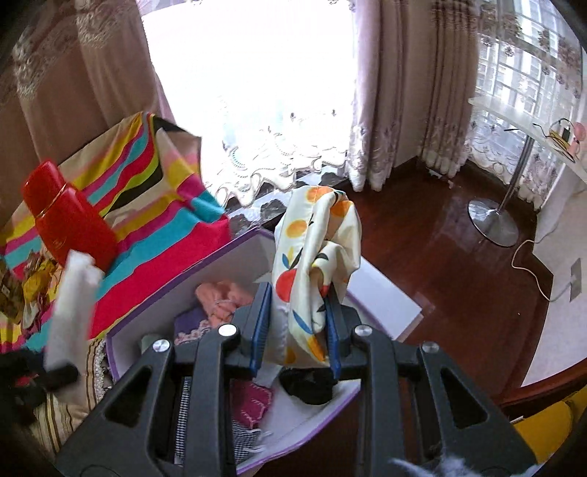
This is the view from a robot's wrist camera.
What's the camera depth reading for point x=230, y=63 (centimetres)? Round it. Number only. 62
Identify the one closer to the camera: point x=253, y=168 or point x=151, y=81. point x=151, y=81
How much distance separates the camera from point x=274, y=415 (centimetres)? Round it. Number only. 23
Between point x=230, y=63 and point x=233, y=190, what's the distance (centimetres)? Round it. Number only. 56
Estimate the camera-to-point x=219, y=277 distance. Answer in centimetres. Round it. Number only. 32
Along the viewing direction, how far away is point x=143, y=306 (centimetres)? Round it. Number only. 25
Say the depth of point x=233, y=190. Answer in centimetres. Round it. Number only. 100
